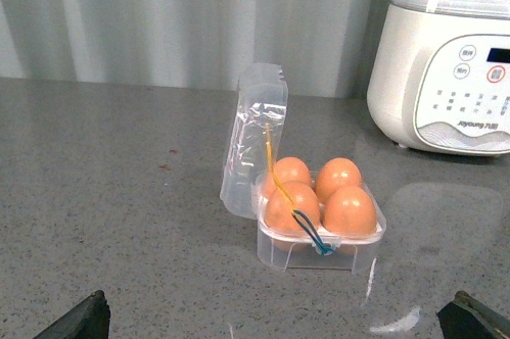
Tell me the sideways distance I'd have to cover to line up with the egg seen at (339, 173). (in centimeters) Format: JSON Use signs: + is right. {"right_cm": 7.7}
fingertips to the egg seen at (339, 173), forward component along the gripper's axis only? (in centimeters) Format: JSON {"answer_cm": 24.0}
